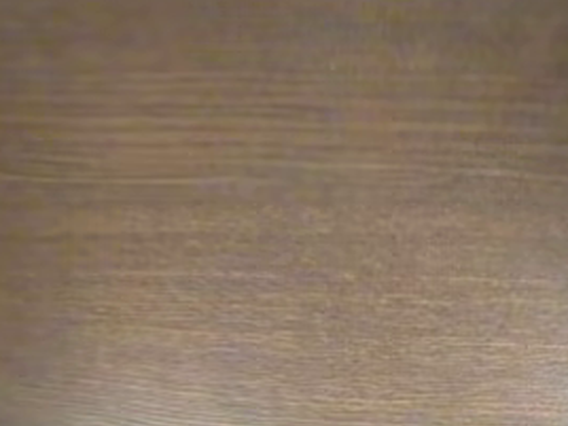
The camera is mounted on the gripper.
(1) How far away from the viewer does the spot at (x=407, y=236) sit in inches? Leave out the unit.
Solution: 12.5
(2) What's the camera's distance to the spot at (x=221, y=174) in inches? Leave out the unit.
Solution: 13.1
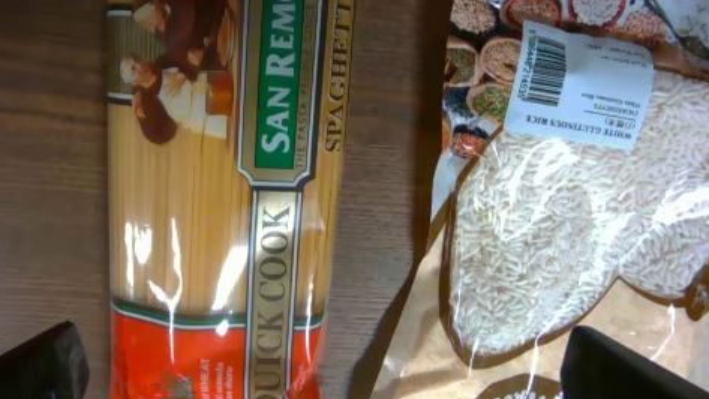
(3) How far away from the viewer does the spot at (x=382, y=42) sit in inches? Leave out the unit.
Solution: 7.3
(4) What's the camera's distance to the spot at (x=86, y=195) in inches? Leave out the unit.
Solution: 7.4
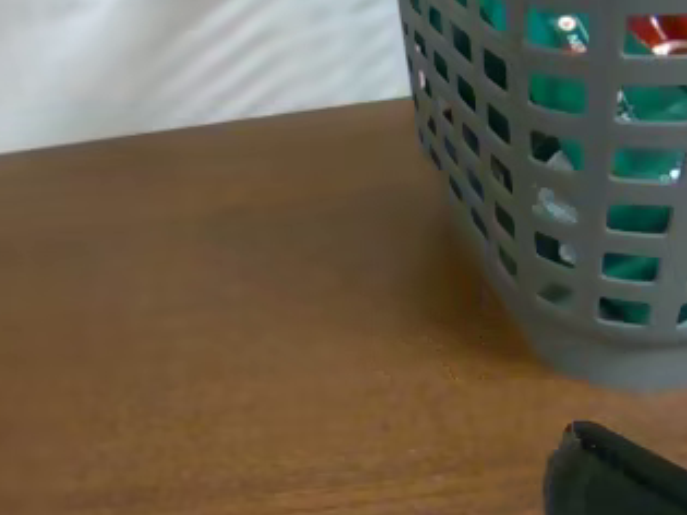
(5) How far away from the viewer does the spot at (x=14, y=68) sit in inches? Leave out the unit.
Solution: 22.1
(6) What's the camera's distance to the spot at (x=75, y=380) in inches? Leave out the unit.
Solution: 14.0
